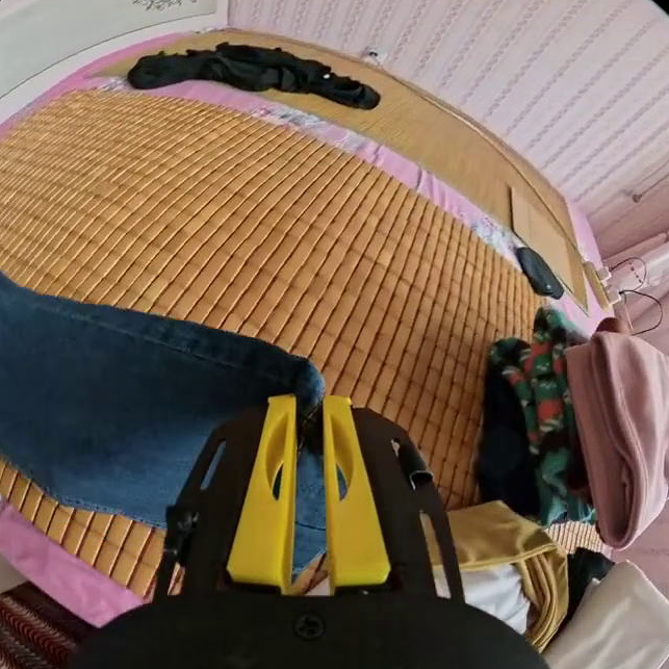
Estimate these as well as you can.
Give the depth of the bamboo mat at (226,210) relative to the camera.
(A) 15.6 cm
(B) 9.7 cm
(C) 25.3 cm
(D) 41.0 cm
(D)
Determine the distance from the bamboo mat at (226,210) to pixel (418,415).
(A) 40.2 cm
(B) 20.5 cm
(A)
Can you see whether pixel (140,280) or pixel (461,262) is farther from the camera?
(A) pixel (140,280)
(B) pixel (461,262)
(B)
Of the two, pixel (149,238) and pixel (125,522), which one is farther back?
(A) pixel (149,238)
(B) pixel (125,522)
(A)
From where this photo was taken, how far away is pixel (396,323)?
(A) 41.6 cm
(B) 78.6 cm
(A)
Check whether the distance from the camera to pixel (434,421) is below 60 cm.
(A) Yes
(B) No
(A)
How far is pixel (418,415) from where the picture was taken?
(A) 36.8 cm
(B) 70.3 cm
(A)
